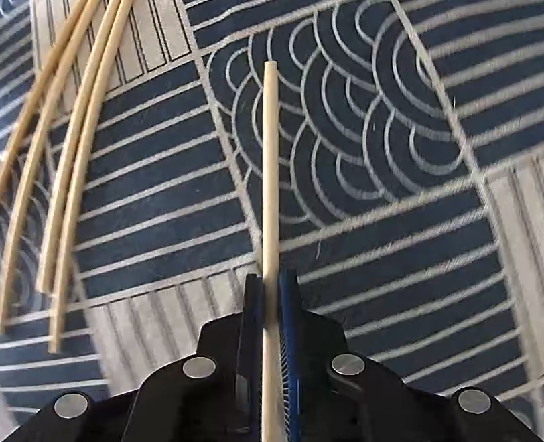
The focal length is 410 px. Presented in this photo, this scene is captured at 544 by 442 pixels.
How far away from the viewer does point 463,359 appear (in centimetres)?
11.8

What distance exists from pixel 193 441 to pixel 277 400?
65 millimetres

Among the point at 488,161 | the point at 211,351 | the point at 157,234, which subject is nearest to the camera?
the point at 211,351

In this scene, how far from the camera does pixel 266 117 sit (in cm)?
13.1

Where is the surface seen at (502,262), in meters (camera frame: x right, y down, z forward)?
(0.072, 0.014, 0.116)

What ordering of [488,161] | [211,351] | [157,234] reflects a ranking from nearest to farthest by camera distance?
1. [211,351]
2. [488,161]
3. [157,234]

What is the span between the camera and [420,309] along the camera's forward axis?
121 millimetres

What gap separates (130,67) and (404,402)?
142 mm

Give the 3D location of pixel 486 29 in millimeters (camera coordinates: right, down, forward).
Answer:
(73, -63, 115)

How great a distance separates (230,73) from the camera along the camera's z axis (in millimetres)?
135

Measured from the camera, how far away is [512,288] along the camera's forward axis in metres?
0.115

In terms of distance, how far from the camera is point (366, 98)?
0.410 feet

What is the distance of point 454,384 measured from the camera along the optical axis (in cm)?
11.9

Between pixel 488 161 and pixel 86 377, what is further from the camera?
pixel 86 377

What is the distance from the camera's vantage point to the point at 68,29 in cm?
15.1

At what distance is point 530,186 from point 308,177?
0.240ft

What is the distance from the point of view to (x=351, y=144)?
4.96 inches

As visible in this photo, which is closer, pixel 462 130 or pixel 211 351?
pixel 211 351

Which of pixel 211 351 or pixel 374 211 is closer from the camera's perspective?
pixel 211 351

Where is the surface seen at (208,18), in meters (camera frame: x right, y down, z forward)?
(-0.023, -0.074, 0.137)

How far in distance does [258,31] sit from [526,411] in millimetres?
163

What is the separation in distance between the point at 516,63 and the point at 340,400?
116mm

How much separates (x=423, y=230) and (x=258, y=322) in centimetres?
5.9
